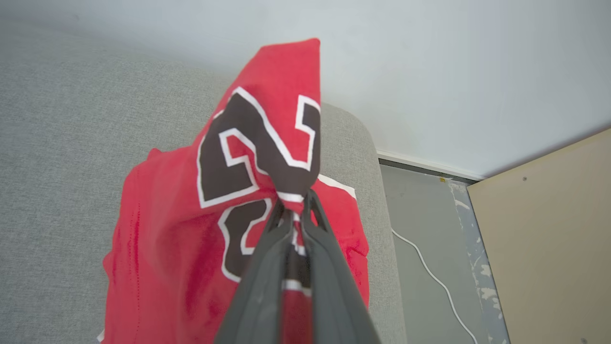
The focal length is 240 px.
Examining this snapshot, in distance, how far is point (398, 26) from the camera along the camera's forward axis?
1.368 feet

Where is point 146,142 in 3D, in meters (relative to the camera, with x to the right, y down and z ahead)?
(-0.169, -0.050, 0.244)

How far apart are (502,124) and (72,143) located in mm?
935

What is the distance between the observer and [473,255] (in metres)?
0.862

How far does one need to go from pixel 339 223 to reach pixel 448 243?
30.75 inches

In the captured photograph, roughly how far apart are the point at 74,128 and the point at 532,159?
1255 mm

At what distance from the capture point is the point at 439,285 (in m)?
0.753

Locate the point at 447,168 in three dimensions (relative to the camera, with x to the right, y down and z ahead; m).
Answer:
(0.538, -0.077, 0.875)

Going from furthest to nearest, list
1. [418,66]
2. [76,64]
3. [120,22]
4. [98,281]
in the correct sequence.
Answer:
[418,66] → [120,22] → [76,64] → [98,281]

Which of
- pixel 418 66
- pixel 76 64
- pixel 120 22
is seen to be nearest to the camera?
pixel 76 64

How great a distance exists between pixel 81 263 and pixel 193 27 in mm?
417

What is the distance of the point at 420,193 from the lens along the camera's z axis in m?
0.911

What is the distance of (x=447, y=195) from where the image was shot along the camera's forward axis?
96.2 centimetres

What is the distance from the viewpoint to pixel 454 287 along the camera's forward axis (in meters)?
0.769

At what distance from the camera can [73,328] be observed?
17.0 centimetres

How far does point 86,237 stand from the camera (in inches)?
7.60

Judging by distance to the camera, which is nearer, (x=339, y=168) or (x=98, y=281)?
(x=98, y=281)

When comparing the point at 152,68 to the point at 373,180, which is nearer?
the point at 152,68

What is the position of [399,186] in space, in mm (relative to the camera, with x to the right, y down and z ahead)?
(355, -13, 883)

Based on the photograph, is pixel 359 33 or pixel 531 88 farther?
pixel 531 88

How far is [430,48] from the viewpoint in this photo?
0.453 m

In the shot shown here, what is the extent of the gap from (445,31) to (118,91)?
0.535m

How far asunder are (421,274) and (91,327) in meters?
0.808
